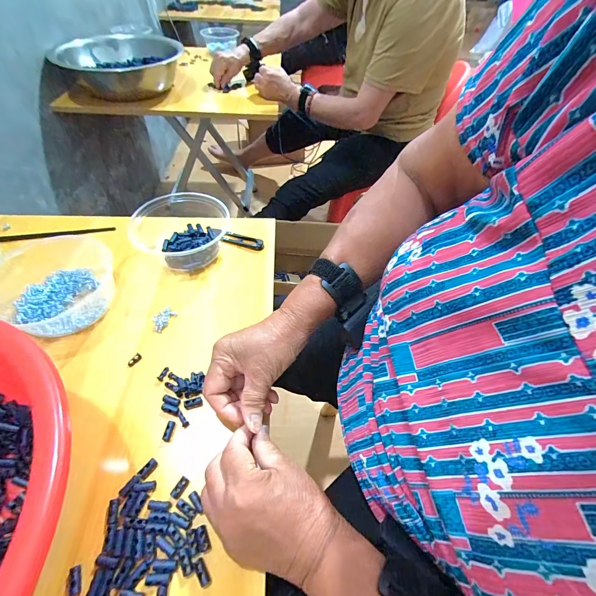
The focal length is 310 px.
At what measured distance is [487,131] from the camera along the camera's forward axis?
0.209 meters

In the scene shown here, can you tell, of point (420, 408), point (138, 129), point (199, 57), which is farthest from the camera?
point (138, 129)

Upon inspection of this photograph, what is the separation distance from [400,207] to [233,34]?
111.7 cm

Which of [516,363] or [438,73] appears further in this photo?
[438,73]

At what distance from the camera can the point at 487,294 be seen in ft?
0.551

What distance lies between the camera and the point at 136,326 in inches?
15.40

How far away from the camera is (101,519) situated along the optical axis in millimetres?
268

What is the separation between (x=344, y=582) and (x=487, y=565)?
10.3 cm

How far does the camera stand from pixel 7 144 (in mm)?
643

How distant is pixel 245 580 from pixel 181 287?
13.13 inches

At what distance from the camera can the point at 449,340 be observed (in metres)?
0.193

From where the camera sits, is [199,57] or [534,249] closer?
[534,249]

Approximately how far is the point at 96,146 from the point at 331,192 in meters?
0.749

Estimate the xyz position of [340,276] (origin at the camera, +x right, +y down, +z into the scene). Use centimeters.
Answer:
(4.4, -2.2, 31.1)

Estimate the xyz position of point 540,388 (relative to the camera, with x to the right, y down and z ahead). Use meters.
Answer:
(0.119, 0.044, 0.149)

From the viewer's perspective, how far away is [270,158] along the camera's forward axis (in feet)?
4.787

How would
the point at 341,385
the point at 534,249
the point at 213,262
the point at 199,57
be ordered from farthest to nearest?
the point at 199,57 → the point at 213,262 → the point at 341,385 → the point at 534,249

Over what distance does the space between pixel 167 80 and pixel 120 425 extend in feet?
2.949

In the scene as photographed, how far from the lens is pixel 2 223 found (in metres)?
0.485

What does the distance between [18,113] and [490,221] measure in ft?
3.082

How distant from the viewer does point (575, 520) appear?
129 millimetres

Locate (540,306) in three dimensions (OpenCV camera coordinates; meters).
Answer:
(0.117, 0.004, 0.146)
